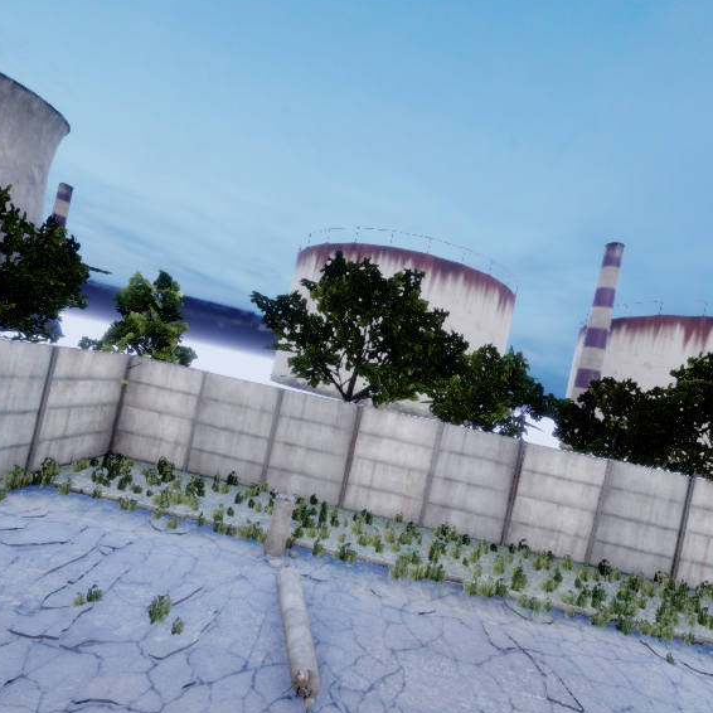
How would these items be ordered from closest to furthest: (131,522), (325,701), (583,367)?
1. (325,701)
2. (131,522)
3. (583,367)

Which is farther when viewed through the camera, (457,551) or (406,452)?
(406,452)

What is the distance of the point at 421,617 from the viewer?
8.18 meters

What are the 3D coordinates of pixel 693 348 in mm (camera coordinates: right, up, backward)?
(66203, 1363, -76660)

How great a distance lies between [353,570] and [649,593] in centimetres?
944

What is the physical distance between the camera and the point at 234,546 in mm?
9788

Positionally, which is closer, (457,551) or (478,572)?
(478,572)

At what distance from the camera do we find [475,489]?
13.8 m

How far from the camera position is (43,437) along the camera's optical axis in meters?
12.0

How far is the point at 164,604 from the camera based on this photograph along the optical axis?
6.73 meters

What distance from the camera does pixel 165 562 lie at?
8.47 meters

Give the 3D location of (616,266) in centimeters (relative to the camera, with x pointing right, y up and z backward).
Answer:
(4703, 1599, -7173)

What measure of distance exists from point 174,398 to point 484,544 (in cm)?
1212

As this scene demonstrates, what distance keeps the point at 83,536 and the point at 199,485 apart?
451cm

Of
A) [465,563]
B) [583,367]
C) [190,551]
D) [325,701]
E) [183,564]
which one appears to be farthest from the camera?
[583,367]

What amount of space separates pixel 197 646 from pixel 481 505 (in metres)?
10.2

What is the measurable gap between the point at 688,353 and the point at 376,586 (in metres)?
94.4

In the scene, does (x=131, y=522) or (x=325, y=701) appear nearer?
(x=325, y=701)

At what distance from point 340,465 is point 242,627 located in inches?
296

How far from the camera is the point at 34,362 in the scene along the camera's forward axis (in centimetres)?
1128

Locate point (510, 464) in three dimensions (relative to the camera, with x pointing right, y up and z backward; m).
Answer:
(5.42, -3.81, -13.74)

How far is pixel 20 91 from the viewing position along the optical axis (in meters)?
78.4

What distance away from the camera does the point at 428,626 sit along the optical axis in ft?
26.0
